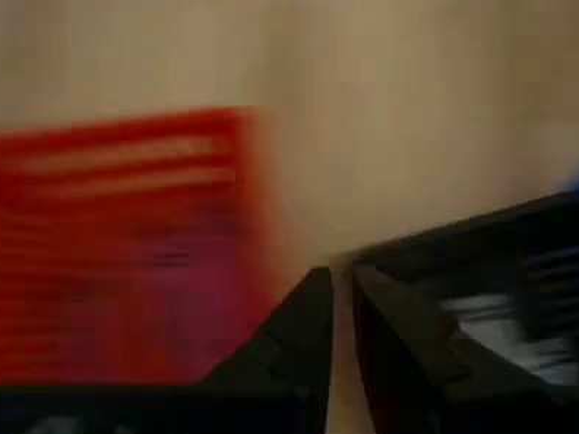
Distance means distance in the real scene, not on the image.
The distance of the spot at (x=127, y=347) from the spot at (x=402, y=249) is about 12.5 cm.
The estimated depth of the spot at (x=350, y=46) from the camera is 24.5 cm.
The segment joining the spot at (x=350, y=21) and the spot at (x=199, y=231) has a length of 13.7 cm.
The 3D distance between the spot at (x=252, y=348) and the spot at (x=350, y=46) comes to 21.1 cm.
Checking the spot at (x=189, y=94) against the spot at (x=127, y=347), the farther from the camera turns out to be the spot at (x=189, y=94).
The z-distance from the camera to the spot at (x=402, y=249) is 21.2 cm.
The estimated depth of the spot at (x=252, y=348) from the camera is 6.7 cm.
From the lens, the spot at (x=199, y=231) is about 20.9 cm away.
